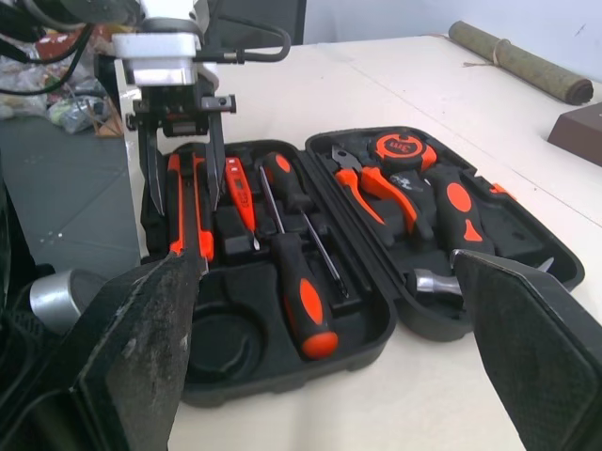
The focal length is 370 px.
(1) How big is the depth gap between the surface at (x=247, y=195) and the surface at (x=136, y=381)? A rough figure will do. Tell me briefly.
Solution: I'd say 240 mm.
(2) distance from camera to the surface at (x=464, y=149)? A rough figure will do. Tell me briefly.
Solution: About 427 mm.
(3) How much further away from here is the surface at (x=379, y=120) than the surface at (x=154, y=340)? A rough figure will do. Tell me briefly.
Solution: Around 411 mm deeper.
